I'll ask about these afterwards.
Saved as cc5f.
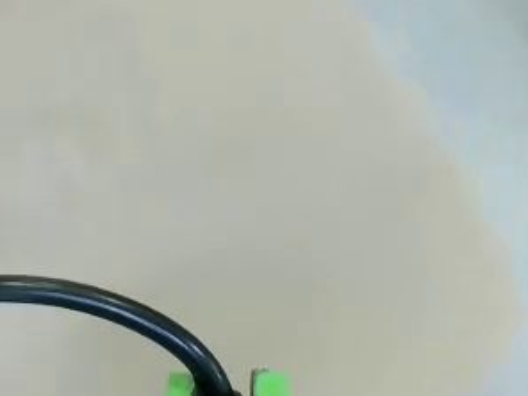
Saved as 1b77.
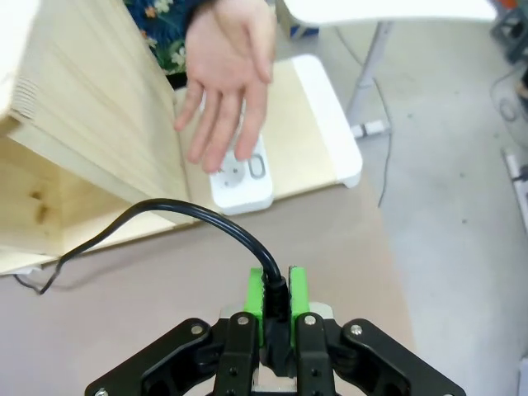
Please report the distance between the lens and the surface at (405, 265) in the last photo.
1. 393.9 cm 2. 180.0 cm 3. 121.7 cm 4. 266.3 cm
3. 121.7 cm
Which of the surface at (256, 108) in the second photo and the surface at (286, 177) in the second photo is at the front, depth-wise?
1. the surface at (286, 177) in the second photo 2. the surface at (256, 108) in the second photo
2. the surface at (256, 108) in the second photo
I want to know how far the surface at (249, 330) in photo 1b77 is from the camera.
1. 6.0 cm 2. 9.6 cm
2. 9.6 cm
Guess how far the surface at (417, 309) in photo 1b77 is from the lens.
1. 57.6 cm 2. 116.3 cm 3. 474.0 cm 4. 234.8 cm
2. 116.3 cm
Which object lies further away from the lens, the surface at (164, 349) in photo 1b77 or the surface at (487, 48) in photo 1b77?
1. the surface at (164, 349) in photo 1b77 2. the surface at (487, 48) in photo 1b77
2. the surface at (487, 48) in photo 1b77
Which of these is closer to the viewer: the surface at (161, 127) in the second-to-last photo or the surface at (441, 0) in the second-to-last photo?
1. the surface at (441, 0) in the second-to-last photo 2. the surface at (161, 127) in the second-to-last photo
2. the surface at (161, 127) in the second-to-last photo
